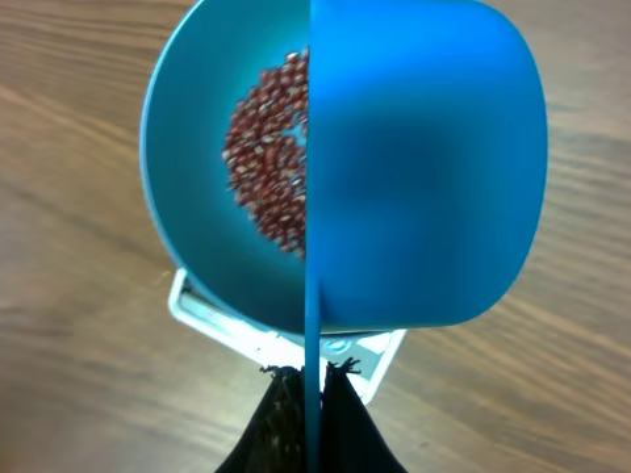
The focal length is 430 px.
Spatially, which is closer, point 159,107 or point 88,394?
point 159,107

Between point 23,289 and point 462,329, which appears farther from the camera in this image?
point 23,289

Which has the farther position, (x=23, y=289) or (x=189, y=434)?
(x=23, y=289)

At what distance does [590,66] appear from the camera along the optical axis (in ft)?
0.788

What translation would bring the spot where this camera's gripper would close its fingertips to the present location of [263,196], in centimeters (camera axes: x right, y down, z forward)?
(-2.9, -5.6, 13.8)

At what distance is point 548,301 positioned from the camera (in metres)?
0.257

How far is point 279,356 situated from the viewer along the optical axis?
28.2 cm

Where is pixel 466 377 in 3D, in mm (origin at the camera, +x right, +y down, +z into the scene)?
(97, 91, 272)

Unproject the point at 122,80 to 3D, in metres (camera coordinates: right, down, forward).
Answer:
(-0.137, -0.111, 0.304)

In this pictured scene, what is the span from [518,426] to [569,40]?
0.237 m

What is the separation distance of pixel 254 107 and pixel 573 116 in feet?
0.605

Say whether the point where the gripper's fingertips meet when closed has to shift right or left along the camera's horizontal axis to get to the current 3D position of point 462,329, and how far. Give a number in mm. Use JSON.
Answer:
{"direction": "right", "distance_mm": 92}

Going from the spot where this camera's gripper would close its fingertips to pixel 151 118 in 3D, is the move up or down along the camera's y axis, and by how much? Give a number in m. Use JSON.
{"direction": "up", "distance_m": 0.088}

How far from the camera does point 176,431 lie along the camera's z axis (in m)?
0.322

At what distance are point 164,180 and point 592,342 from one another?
0.855 feet

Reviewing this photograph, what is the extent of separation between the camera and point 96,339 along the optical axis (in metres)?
0.329

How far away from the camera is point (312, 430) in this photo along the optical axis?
0.220 feet

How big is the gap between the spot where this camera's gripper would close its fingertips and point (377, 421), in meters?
0.216

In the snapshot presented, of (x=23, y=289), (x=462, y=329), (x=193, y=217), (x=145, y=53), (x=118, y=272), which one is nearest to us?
(x=193, y=217)

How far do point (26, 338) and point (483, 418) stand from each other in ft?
1.143

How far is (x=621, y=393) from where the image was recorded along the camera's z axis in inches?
9.94

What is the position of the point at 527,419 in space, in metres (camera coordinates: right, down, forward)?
(0.134, 0.116, 0.266)

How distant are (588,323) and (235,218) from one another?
0.715 ft

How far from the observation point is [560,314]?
25.6cm

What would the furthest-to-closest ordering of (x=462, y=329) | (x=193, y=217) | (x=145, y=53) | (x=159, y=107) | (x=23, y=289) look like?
1. (x=23, y=289)
2. (x=145, y=53)
3. (x=462, y=329)
4. (x=193, y=217)
5. (x=159, y=107)

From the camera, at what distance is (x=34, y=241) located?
33.3cm
